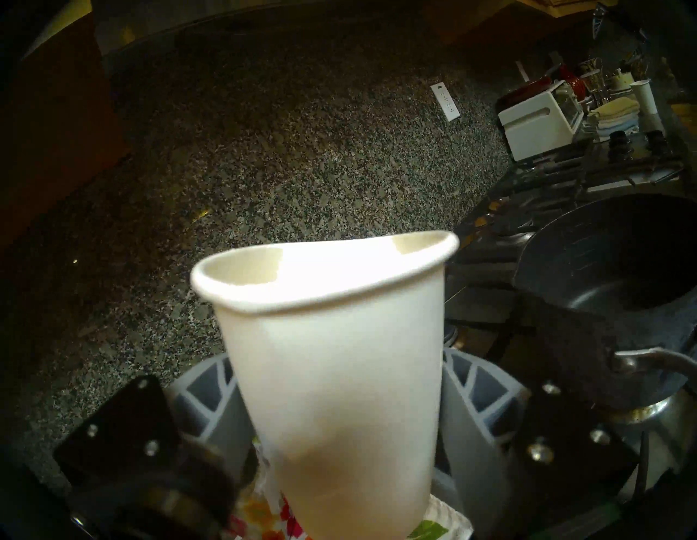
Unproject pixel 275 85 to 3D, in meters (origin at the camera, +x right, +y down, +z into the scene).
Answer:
(-0.135, -0.344, 0.451)

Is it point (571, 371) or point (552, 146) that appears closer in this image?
point (571, 371)

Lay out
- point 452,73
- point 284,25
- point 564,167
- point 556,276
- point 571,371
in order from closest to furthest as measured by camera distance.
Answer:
point 571,371, point 556,276, point 284,25, point 564,167, point 452,73

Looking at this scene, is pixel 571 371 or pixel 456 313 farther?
pixel 456 313

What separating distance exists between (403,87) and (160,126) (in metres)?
0.56

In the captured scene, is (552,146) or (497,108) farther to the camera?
(497,108)

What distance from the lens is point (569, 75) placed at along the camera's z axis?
1.22 meters

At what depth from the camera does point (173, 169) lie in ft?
1.20

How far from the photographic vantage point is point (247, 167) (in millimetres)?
425

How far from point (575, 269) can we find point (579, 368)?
111 millimetres

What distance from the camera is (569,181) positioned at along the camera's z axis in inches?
18.96

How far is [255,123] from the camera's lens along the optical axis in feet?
1.42

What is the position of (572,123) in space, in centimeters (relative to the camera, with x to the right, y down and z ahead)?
(76.8, -50.6, 74.0)

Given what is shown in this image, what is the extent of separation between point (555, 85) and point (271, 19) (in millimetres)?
927

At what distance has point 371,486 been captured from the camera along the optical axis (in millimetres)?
72

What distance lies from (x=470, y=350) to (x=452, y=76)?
846 mm

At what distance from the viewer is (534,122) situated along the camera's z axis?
2.471ft

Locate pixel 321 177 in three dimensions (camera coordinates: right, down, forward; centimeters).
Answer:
(-4.9, -17.9, 49.6)

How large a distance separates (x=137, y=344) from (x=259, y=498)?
271 mm

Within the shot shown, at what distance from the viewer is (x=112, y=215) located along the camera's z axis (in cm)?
32.3

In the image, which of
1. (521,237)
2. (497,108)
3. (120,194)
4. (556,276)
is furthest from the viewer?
(497,108)

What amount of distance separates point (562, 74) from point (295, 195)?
1.91 metres

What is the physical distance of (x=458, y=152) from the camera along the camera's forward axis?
0.72 meters
